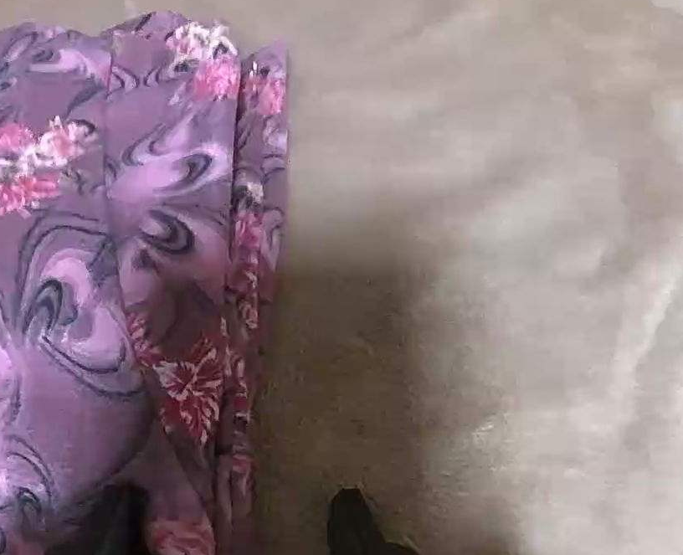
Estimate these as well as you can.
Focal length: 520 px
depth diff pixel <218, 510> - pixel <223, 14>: -13.3 centimeters
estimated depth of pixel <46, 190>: 13.5 centimeters
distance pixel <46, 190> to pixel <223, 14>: 15.0 centimeters
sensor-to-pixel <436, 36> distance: 20.6 centimeters
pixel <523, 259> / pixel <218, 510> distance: 11.0 centimeters
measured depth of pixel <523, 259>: 14.9 centimeters
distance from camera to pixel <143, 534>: 9.1 centimeters
